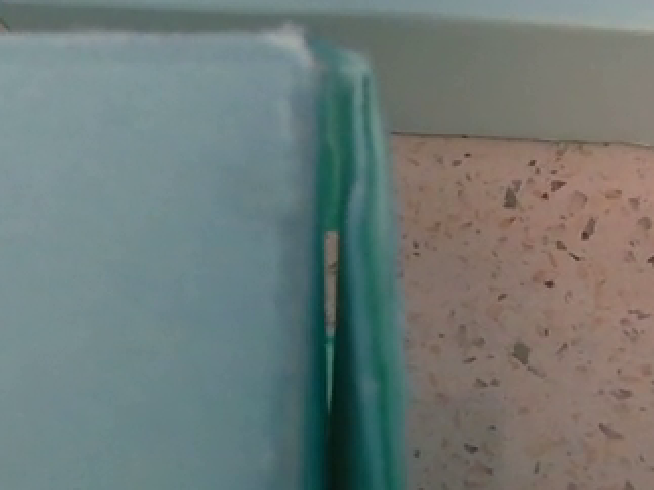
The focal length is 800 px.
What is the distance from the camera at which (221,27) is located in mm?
137

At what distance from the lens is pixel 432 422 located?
0.494ft

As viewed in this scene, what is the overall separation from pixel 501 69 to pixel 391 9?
23mm

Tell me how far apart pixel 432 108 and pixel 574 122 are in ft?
0.090

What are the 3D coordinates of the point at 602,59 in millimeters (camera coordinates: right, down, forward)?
(46, -31, 132)

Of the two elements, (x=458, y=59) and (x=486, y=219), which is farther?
(x=486, y=219)

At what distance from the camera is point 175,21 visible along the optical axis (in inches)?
5.44

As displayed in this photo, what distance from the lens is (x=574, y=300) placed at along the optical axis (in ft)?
0.504

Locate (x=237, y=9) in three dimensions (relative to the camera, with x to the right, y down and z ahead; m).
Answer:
(-0.015, -0.040, 0.134)

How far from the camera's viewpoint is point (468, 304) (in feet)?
0.511

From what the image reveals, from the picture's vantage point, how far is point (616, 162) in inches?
6.30

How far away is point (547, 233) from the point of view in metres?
0.158

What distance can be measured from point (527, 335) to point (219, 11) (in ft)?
0.271

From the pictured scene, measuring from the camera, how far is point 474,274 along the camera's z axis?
15.7 cm

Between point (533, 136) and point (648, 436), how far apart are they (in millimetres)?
61

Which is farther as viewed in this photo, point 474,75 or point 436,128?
point 436,128

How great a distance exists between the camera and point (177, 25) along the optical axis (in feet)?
0.455

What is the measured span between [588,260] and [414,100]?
0.046m

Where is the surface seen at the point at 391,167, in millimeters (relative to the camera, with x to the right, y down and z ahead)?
(13, -16, 165)

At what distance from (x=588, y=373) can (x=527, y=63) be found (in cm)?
5.9
